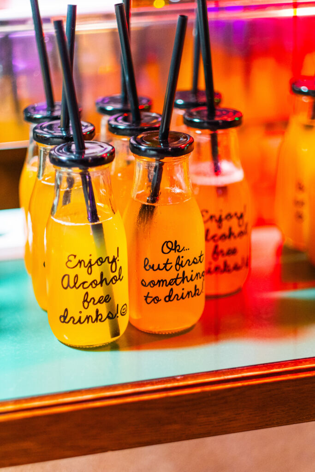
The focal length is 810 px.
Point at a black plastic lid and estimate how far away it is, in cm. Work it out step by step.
Location: (83, 156)
Endpoints: (49, 156), (114, 153)
Size in the image = sqrt((114 - 49)^2 + (156 - 153)^2) = 65 px
Real size ≈ 4.3 cm
Depth = focal length * real size / size in the image = 810 * 4.3 / 65 = 53.6 cm
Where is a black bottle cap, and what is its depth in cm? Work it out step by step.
Location: (163, 149)
Endpoints: (129, 145), (193, 144)
Size in the image = sqrt((193 - 129)^2 + (145 - 144)^2) = 64 px
Real size ≈ 4.4 cm
Depth = focal length * real size / size in the image = 810 * 4.4 / 64 = 55.7 cm
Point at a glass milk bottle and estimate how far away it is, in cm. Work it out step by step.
Location: (85, 250)
Endpoints: (85, 144), (90, 346)
Size in the image = sqrt((90 - 85)^2 + (346 - 144)^2) = 202 px
Real size ≈ 14.1 cm
Depth = focal length * real size / size in the image = 810 * 14.1 / 202 = 56.5 cm
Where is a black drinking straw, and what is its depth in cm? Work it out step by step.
Location: (79, 150)
Endpoints: (58, 20), (117, 336)
Size in the image = sqrt((117 - 58)^2 + (336 - 20)^2) = 321 px
Real size ≈ 21.2 cm
Depth = focal length * real size / size in the image = 810 * 21.2 / 321 = 53.5 cm
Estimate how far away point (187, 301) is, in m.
0.595
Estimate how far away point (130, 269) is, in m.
0.593
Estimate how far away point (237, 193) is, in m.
0.629
